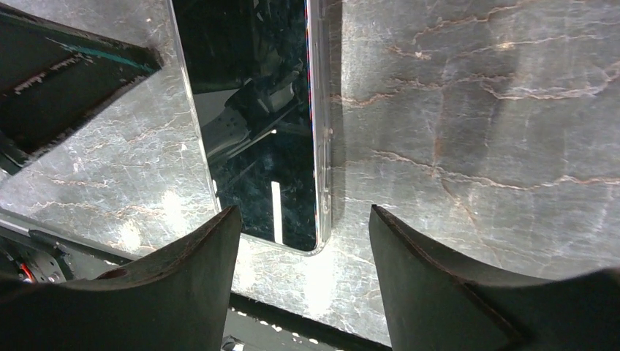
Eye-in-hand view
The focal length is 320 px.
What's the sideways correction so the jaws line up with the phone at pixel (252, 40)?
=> The arm's lateral step to align the jaws with the phone at pixel (252, 40) is 2.1 centimetres to the left.
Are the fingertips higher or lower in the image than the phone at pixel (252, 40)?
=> The fingertips are lower in the image.
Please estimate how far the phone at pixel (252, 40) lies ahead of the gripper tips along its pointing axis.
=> The forward distance from the fingertips along the gripper's axis to the phone at pixel (252, 40) is 4.7 centimetres.
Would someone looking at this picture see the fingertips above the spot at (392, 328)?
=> Yes.
